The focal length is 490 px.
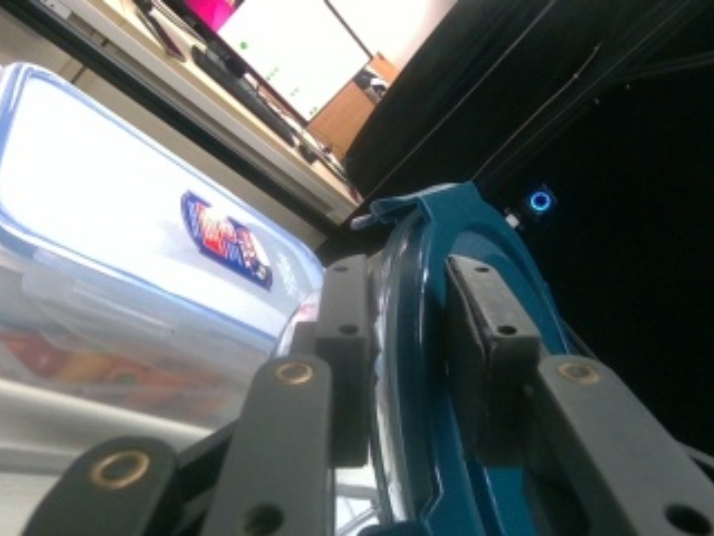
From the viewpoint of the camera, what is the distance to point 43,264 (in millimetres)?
142

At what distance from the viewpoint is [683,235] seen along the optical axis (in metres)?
1.171

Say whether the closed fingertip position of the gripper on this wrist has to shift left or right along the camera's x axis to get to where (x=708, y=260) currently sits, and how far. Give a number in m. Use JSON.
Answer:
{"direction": "right", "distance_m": 0.817}

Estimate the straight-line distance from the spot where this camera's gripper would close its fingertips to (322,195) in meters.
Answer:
1.637

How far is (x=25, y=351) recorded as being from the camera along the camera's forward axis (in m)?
0.166

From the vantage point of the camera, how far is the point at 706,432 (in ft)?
3.324

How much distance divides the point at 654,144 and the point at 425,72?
0.948m

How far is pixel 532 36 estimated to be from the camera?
123.0cm

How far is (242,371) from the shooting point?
7.99 inches

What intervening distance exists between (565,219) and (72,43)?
123.5 cm

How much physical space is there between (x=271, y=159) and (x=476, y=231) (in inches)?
56.38

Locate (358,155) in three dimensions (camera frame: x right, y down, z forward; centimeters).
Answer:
(0.5, -48.2, 207.4)

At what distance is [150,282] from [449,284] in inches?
4.33

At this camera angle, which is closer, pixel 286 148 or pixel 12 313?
pixel 12 313

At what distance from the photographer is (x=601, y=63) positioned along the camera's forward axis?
129.6 cm

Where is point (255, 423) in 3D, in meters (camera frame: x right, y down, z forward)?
(-0.013, 0.019, 0.061)

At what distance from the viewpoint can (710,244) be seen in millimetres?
1130

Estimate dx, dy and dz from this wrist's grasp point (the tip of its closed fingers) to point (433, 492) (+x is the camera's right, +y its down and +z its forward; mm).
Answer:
(3, 31, -30)

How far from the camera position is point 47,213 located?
0.489ft

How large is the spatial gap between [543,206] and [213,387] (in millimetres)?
1345

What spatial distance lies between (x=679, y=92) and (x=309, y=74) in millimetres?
1136

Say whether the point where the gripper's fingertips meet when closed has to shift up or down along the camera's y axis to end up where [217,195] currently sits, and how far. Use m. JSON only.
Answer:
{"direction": "up", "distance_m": 0.046}

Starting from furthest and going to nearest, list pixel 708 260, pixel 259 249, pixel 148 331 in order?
pixel 708 260 → pixel 259 249 → pixel 148 331

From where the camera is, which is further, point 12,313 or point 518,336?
point 12,313

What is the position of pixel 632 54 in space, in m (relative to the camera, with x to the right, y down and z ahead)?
(0.731, -0.566, 1.268)

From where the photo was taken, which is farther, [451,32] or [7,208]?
[451,32]

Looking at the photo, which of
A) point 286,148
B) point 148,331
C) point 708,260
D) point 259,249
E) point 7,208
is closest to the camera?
point 7,208
